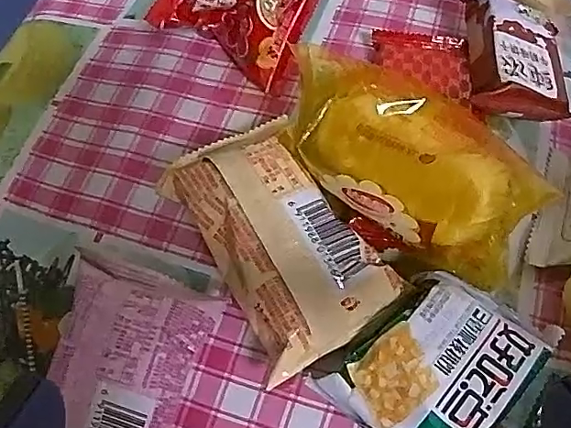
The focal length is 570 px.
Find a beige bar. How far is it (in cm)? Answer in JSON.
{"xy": [280, 245], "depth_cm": 19.2}
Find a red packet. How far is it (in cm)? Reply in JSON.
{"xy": [233, 6], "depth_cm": 24.6}
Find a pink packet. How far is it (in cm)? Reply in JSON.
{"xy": [128, 376], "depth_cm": 17.7}
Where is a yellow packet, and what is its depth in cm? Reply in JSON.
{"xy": [409, 160], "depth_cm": 18.6}
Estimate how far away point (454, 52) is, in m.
0.260
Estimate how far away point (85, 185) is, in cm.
25.1
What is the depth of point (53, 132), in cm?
26.8
